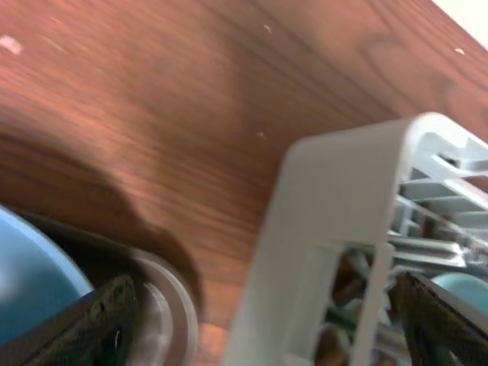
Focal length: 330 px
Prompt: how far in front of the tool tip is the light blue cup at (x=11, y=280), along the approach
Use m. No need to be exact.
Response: ~0.05 meters

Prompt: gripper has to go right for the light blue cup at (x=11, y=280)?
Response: nope

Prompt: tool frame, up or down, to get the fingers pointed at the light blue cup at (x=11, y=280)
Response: down

